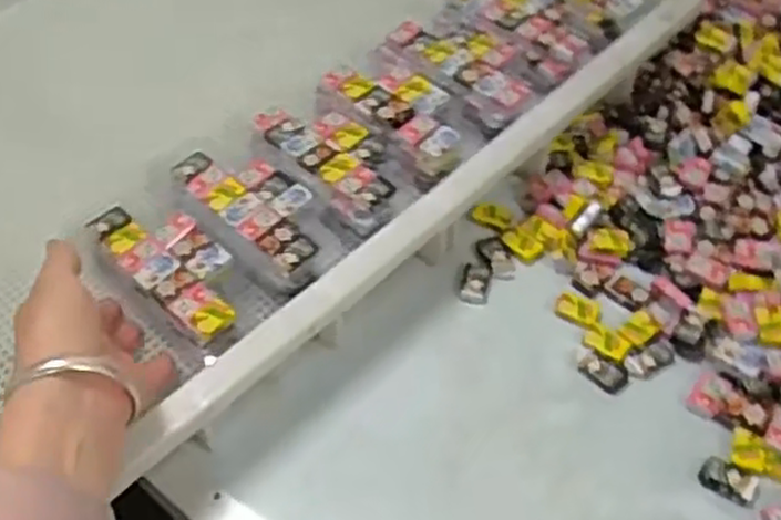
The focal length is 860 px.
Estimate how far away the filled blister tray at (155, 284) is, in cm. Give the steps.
Endpoints: (100, 213), (226, 348)
Real size ≈ 11.2 cm
Size in the image = √((226 − 100)² + (348 − 213)²) = 185 px
Distance from the camera = focal length × real size / size in the image = 860 × 11.2 / 185 = 52.1 cm
